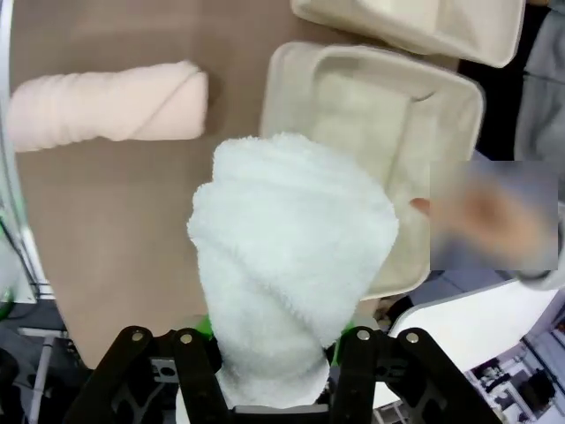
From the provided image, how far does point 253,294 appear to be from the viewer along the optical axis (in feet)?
0.342

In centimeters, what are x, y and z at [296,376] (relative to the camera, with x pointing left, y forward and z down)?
(-0.5, 11.3, 6.1)

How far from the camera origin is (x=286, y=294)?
4.01 inches

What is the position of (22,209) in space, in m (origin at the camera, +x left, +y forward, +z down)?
(0.462, 0.435, -0.014)

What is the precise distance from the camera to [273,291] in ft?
0.336

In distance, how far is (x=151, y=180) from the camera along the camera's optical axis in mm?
360

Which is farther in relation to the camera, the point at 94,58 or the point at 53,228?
the point at 53,228

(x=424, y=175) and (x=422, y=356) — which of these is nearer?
(x=422, y=356)

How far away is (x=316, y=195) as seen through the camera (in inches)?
4.21

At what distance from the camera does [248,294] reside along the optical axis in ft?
0.343

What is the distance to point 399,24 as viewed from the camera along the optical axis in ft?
0.724

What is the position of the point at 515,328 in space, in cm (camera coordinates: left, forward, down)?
(-99.9, 106.9, 47.5)

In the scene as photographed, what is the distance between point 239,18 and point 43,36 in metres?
0.222

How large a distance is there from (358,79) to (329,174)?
30.5cm

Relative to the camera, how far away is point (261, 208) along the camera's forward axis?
106 millimetres

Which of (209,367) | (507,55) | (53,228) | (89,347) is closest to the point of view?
(209,367)

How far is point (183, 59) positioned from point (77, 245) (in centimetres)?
27.4

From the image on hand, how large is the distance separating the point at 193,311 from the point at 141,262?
0.402 ft

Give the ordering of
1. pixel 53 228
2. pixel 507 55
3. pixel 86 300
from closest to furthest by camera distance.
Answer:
pixel 507 55 → pixel 53 228 → pixel 86 300

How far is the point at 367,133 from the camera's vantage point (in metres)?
0.409

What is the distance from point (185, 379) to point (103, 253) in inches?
14.61

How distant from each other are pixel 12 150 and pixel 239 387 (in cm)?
53.8
